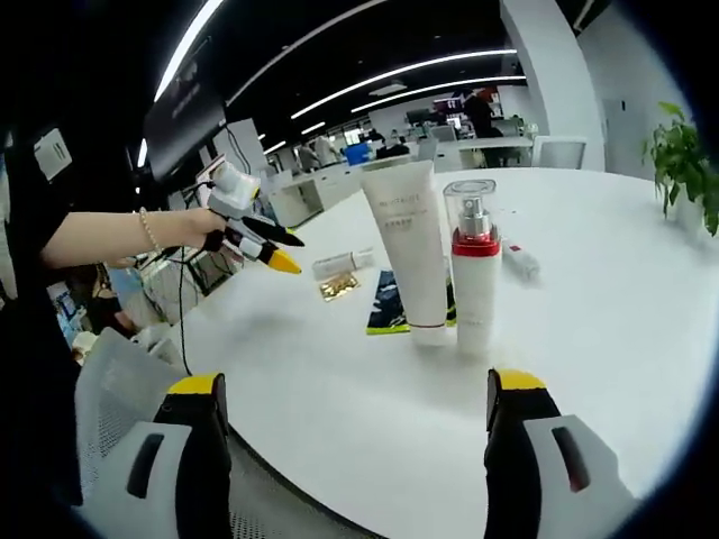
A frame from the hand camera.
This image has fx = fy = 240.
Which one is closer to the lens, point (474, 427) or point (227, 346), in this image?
point (474, 427)
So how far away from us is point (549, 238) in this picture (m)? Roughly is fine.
0.33 m
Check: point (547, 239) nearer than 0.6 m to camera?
yep
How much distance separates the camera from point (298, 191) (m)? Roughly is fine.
3.87 m
